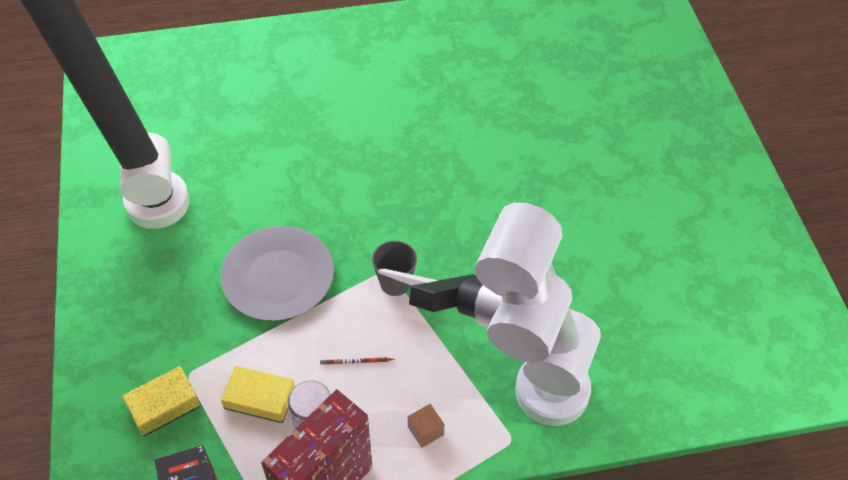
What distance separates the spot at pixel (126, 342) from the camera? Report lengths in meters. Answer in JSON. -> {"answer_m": 1.64}
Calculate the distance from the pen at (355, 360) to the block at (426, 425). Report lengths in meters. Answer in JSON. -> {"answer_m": 0.18}
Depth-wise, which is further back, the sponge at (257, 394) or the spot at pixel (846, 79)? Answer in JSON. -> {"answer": "spot at pixel (846, 79)"}
